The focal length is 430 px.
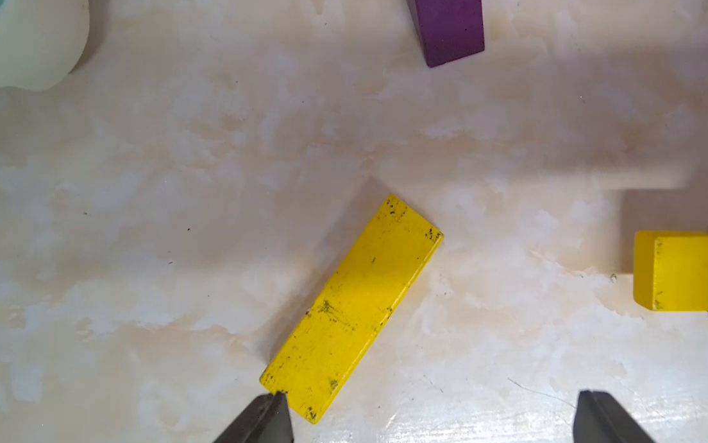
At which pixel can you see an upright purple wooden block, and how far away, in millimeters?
(440, 1), 171 millimeters

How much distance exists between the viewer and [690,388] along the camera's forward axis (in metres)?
0.186

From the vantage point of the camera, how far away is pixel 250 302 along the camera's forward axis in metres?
0.205

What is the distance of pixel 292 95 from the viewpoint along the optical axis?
19.9 centimetres

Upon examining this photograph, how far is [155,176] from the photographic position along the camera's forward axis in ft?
0.678

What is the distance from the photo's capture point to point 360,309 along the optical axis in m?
0.185

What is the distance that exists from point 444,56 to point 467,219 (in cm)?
7.1

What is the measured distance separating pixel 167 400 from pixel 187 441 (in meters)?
0.018

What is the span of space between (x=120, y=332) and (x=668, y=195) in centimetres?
25.5

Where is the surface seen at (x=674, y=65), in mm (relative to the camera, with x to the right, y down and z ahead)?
(156, -71, 181)

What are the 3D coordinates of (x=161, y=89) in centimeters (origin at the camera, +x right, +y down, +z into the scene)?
(-8.3, -5.6, 20.5)

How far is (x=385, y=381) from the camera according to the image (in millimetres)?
200

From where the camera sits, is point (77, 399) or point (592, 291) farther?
point (77, 399)

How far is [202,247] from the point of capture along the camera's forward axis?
8.10 inches

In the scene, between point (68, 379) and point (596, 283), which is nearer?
point (596, 283)

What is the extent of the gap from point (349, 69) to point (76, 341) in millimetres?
161

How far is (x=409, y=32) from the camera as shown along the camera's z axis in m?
0.193
